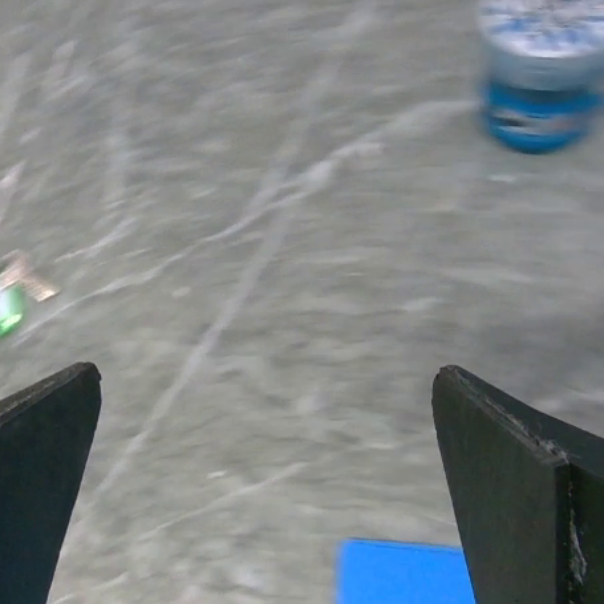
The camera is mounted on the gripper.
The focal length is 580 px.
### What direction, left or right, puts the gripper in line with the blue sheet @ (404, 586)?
right

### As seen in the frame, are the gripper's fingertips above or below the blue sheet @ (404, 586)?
above

